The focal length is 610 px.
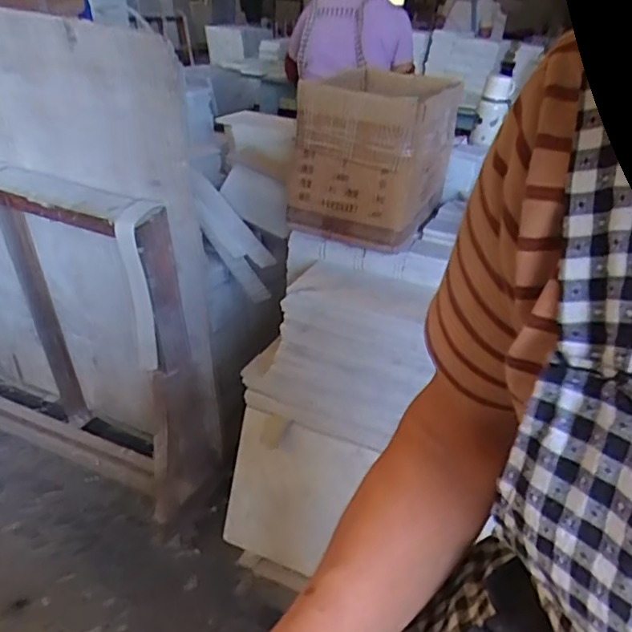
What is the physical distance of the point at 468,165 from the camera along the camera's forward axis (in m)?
1.413

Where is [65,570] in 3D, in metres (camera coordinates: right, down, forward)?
(-0.568, 0.577, 1.383)

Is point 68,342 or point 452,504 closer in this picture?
point 452,504

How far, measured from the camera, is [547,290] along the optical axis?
10.02 inches

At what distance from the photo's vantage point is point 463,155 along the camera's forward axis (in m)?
1.397

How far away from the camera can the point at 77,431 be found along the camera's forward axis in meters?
1.592

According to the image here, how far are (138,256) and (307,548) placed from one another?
26.52 inches

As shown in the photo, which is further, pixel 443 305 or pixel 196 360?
pixel 196 360

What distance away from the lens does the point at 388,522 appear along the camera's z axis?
1.236 feet

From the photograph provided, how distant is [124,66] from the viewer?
0.831 meters

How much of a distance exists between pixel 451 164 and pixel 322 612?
121.6 cm

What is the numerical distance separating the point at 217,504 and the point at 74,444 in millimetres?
405

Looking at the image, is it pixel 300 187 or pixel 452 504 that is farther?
pixel 300 187

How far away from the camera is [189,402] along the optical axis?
130.2cm

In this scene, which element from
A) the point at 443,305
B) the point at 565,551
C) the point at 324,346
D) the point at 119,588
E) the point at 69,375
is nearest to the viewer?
the point at 565,551

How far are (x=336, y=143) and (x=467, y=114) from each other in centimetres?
69.7

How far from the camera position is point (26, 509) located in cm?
155.1

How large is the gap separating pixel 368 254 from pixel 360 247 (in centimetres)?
2.1

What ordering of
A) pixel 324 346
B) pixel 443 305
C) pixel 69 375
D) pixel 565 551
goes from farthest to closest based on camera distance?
pixel 69 375 > pixel 324 346 > pixel 443 305 > pixel 565 551

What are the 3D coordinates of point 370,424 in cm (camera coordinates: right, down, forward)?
(10.3, 20.6, 115.9)

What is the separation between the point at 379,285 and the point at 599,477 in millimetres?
910

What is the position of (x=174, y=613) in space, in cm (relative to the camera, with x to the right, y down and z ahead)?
(-30.5, 63.9, 131.3)

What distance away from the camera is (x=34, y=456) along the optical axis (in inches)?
65.00
